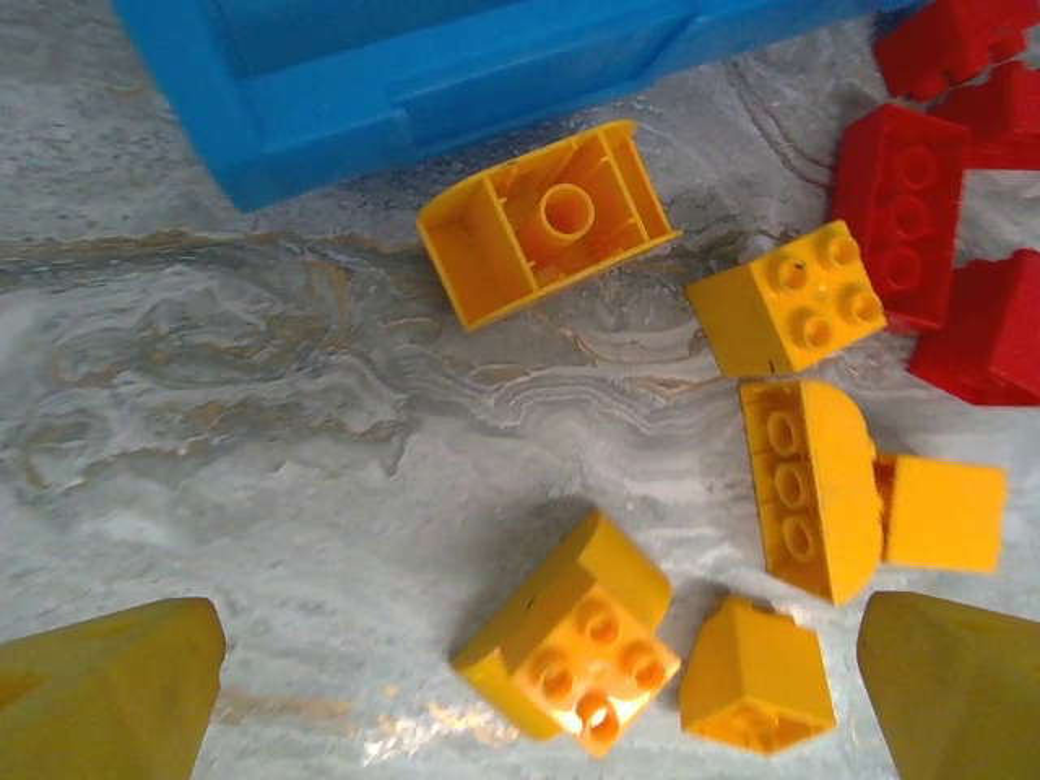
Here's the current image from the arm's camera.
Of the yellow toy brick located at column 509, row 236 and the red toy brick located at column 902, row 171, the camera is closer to the yellow toy brick.
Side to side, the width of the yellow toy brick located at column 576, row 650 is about 0.059 m.
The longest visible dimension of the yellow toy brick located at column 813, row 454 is 0.063 m.
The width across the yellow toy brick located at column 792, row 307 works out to 0.031 m.
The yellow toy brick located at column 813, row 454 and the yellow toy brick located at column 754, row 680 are 0.065 m apart.
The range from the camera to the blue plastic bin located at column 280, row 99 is 0.124 m.
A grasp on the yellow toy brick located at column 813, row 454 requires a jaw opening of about 0.036 m.
